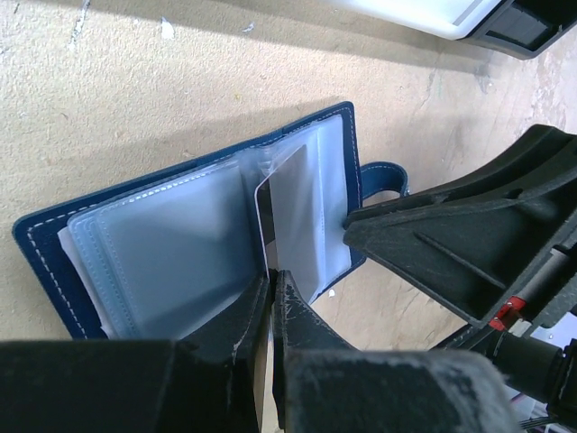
Relative to the camera, point (61,296) sits at a depth of 11.1 centimeters.
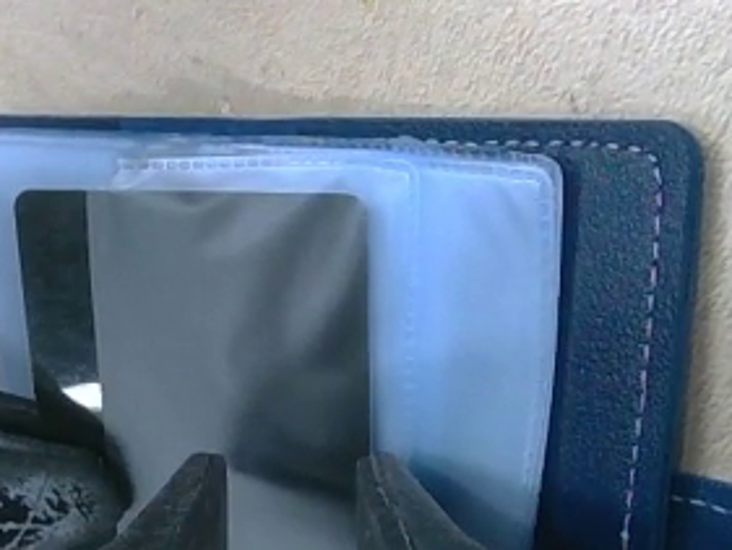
Relative to the camera, point (605,14) sits at a depth of 12.1 centimeters.
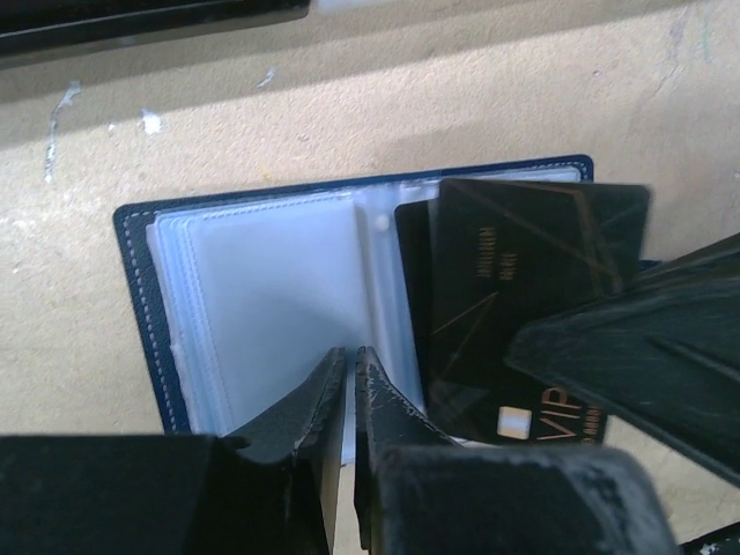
Relative to the camera, point (94,169) sits at a depth of 13.3 centimeters.
